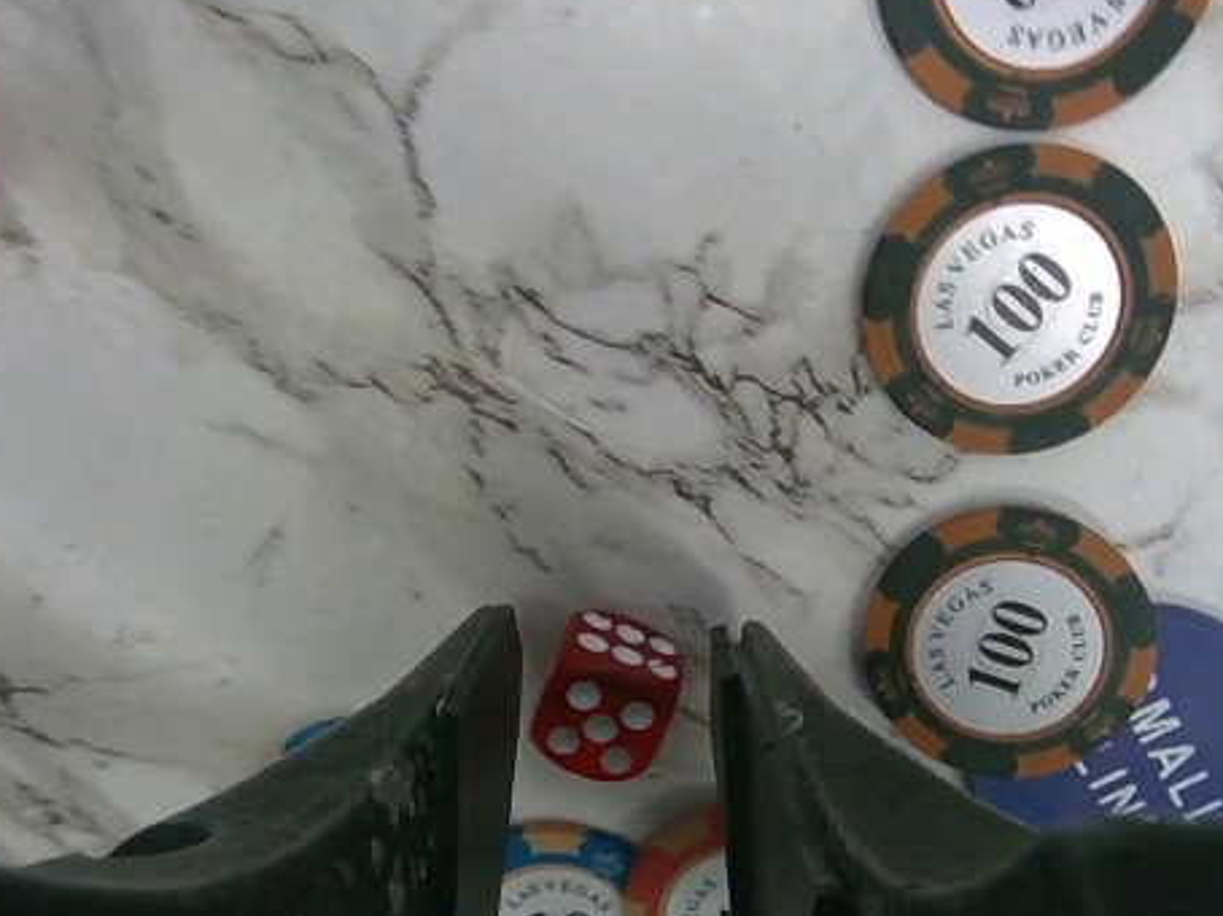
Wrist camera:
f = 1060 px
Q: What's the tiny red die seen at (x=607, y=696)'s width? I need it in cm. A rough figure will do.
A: Approx. 2 centimeters
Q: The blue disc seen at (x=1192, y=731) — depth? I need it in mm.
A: Approx. 155 millimeters
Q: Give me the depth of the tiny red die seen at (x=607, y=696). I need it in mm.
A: Approx. 147 millimeters
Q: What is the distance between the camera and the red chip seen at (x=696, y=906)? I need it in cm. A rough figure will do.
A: Approx. 17 centimeters
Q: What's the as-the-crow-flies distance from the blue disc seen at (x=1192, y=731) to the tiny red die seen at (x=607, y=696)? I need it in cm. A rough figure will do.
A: Approx. 9 centimeters
